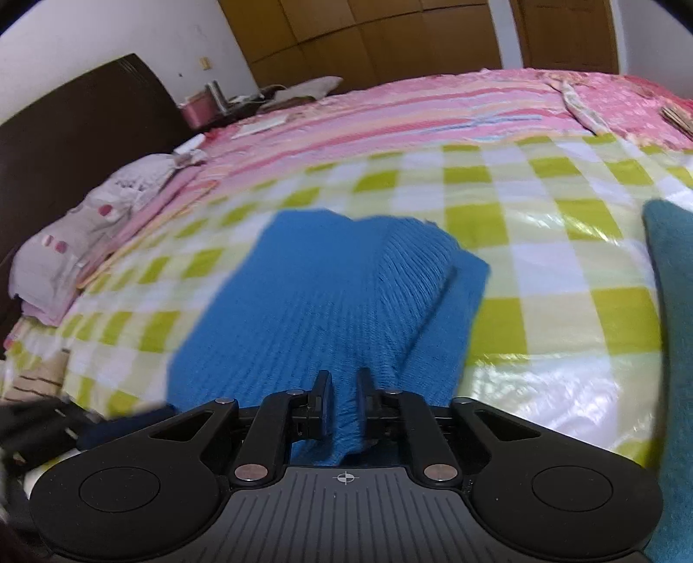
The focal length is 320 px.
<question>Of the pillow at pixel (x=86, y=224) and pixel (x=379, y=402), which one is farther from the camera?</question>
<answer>The pillow at pixel (x=86, y=224)</answer>
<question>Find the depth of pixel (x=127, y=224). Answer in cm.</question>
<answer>Roughly 69.3 cm</answer>
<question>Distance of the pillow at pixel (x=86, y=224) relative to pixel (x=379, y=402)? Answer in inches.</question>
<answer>Roughly 33.6 in</answer>
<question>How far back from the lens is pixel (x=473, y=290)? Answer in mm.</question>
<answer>Roughly 210 mm</answer>
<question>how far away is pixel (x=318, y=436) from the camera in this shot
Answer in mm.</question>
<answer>Roughly 89 mm</answer>
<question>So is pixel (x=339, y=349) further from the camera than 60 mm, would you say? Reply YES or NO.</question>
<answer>YES</answer>
